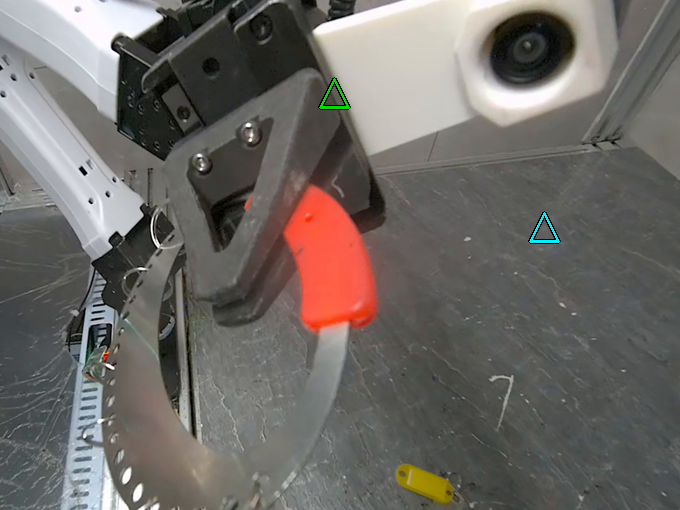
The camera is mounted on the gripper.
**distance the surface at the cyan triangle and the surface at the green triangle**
I'd say 62.1 centimetres.

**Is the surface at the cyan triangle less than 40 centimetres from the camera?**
no

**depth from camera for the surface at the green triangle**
It's roughly 16.5 centimetres from the lens.

